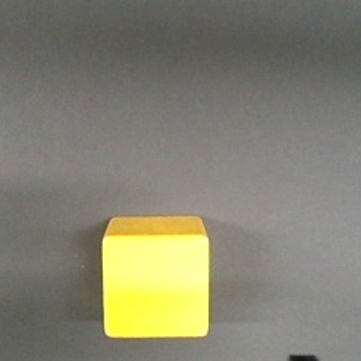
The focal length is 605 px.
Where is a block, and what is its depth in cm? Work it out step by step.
Pixel: (158, 277)
Opposite edges: (101, 276), (210, 276)
Apparent span = 210 - 101 = 109 px
Actual span ≈ 5.1 cm
Distance from the camera = focal length * actual span / apparent span = 605 * 5.1 / 109 = 28.3 cm
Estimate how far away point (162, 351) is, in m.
0.34
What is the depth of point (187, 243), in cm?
27.9
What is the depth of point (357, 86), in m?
0.32
